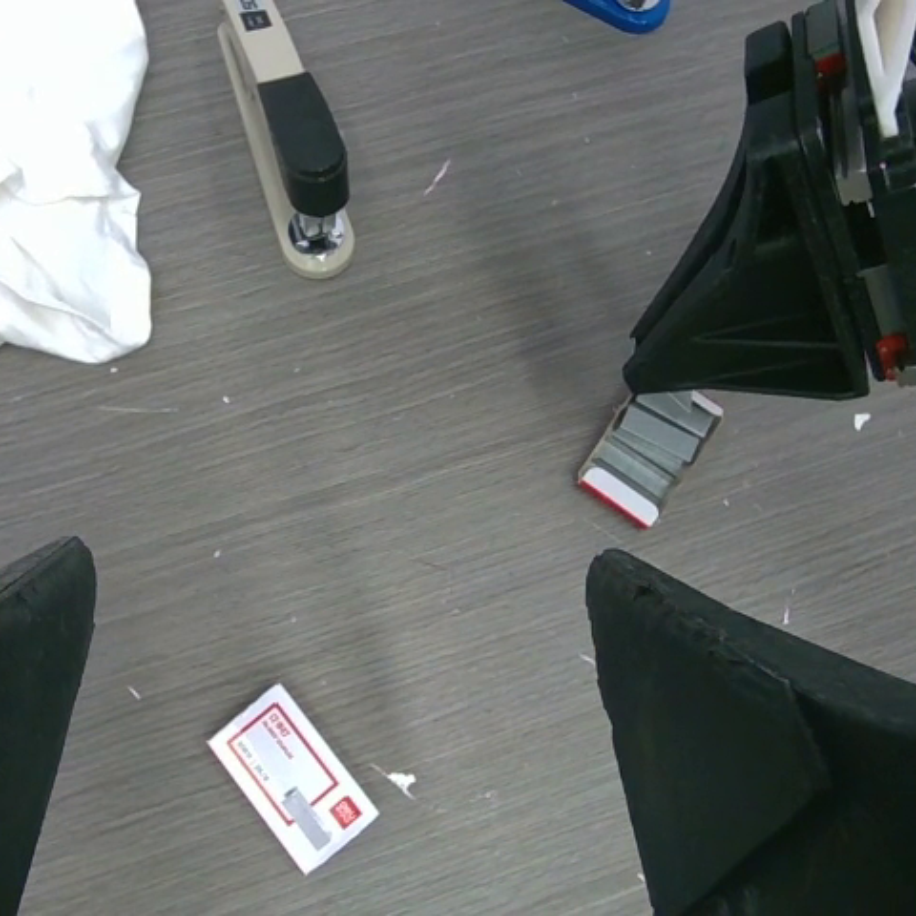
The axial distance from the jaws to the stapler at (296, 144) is 24cm.
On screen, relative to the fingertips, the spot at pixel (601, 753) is lower.
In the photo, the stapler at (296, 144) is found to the left of the gripper.
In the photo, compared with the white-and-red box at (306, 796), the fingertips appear higher.
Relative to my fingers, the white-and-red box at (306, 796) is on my left.
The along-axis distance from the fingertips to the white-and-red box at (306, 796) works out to 3cm.
